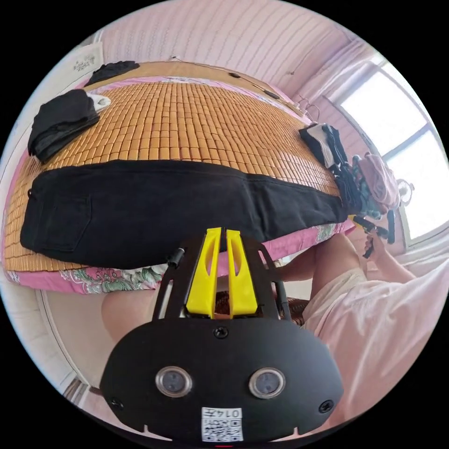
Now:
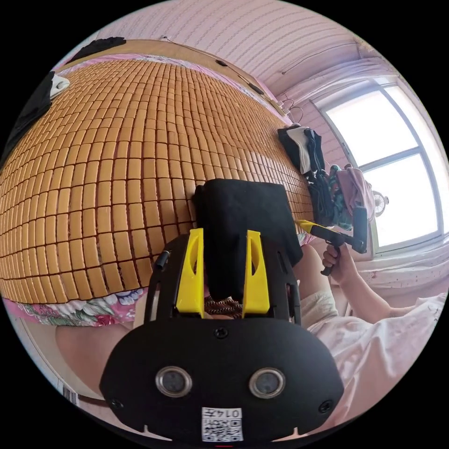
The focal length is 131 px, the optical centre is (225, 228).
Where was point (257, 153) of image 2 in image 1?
[284, 152]
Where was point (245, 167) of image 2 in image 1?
[277, 164]
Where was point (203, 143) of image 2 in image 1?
[241, 148]
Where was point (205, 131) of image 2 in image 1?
[240, 138]
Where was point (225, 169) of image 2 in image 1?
[261, 166]
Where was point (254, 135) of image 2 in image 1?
[279, 138]
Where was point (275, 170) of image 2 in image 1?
[301, 165]
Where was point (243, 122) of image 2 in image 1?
[268, 127]
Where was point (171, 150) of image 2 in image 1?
[220, 153]
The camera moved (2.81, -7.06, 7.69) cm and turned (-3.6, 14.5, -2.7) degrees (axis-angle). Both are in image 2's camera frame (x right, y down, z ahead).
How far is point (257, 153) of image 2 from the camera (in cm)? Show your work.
Same point in image 1: (284, 152)
Lens distortion: too large to triangulate
Depth ≈ 41.8 cm
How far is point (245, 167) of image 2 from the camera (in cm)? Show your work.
Same point in image 1: (277, 164)
Lens distortion: too large to triangulate
Depth ≈ 36.7 cm
